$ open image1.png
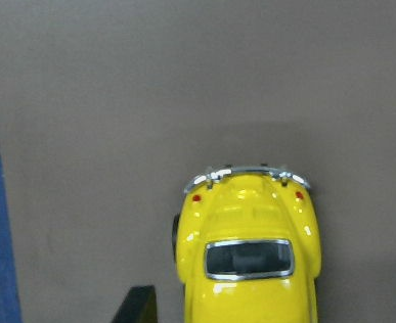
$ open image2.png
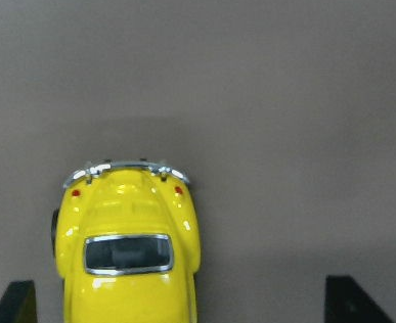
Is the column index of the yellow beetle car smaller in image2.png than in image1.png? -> Yes.
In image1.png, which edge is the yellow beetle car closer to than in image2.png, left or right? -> Right.
